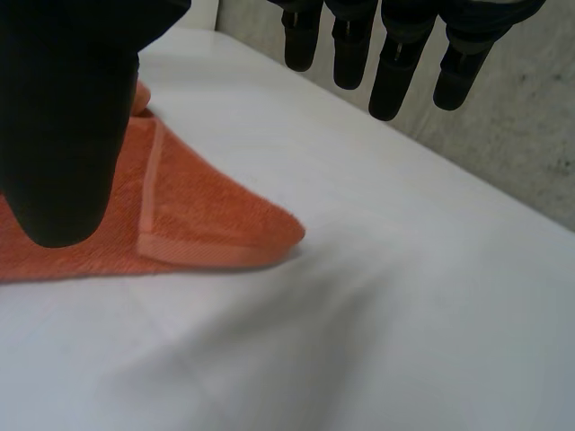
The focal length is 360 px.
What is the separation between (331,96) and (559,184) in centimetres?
40.1

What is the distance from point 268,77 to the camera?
2.243ft

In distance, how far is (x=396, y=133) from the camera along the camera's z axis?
625 mm

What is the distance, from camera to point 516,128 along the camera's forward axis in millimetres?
516

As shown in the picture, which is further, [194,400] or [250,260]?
[250,260]

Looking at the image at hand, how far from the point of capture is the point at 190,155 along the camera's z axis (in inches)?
12.53

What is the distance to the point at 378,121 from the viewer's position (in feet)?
2.137

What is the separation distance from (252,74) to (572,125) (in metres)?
0.517

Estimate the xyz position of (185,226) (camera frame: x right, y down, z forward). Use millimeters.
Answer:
(-66, 9, 236)

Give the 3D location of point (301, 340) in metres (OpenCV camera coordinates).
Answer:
(0.011, 0.082, 0.225)

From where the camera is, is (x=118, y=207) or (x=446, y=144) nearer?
(x=118, y=207)

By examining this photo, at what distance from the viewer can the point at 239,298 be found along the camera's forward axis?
23.3 cm

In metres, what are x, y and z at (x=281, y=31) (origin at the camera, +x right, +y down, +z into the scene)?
(-0.006, -0.384, 0.749)

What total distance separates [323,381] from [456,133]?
50.1 cm

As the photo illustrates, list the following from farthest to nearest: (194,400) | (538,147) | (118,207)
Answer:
(538,147) > (118,207) > (194,400)

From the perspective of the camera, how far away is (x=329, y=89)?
70.7 cm

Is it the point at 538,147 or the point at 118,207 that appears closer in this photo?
the point at 118,207

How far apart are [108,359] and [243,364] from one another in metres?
0.072

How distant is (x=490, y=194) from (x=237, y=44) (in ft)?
1.963

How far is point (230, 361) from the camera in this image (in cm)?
20.1

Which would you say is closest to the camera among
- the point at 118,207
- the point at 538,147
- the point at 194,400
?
the point at 194,400

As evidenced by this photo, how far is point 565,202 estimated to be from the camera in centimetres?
50.2

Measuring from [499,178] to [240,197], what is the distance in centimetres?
46.1
